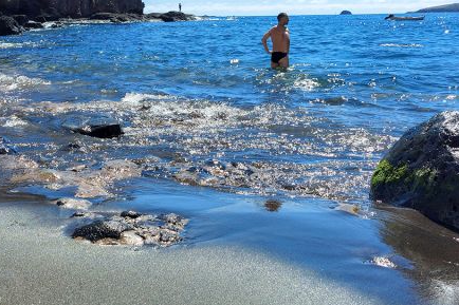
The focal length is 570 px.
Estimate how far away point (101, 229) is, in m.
3.76
